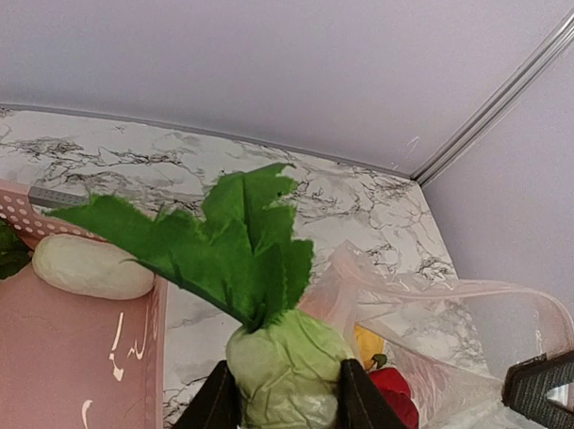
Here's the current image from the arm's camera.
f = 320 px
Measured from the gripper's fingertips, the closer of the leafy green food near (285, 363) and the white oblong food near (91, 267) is the leafy green food.
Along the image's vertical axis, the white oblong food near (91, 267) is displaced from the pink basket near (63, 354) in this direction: up.
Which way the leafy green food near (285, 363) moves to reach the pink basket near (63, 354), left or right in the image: left.
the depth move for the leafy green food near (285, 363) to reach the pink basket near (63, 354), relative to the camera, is farther
